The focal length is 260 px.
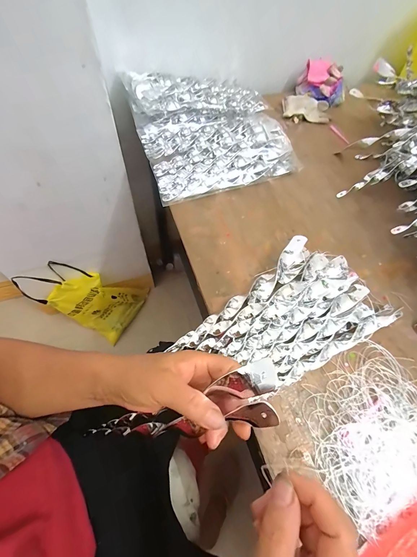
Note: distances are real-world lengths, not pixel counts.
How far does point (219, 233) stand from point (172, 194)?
124 mm

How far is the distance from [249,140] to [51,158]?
1.488ft

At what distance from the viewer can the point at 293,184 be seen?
55.8cm

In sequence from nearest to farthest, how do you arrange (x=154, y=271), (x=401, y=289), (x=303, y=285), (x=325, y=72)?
1. (x=303, y=285)
2. (x=401, y=289)
3. (x=325, y=72)
4. (x=154, y=271)

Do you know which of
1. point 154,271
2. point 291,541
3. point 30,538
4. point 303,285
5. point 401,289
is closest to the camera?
point 291,541

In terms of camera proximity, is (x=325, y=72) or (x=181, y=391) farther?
(x=325, y=72)

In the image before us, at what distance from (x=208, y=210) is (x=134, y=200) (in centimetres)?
61.2

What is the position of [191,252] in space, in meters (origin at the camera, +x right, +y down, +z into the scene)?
(-0.030, -0.044, 0.443)

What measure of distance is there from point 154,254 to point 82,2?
0.826 meters

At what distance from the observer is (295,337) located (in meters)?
0.351

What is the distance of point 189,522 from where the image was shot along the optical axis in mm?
440

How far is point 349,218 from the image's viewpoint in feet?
1.718

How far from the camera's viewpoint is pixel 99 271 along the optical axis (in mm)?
976

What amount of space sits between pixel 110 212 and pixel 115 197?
64 millimetres

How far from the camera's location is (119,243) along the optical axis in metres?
0.920

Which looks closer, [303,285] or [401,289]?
[303,285]

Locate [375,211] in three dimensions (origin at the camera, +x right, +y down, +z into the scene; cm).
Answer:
(34.9, -14.0, 54.6)

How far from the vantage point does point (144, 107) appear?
1.721 feet

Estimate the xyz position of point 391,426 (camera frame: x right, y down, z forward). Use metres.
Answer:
(0.226, 0.183, 0.322)

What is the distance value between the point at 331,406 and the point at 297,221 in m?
0.324

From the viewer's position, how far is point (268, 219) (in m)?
0.500

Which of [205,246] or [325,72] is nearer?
[205,246]

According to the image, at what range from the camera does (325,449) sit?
12.25 inches
